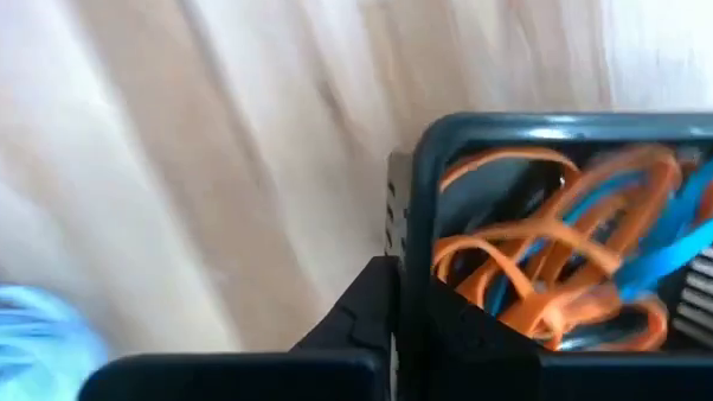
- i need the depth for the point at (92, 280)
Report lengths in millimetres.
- About 172 millimetres
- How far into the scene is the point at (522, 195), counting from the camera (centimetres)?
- About 14.0 centimetres
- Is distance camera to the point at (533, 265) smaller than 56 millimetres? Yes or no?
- No
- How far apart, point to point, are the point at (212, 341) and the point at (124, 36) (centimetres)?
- About 13.3 centimetres
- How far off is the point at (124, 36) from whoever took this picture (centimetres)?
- About 14.1 centimetres
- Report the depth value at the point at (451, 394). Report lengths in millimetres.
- About 60 millimetres
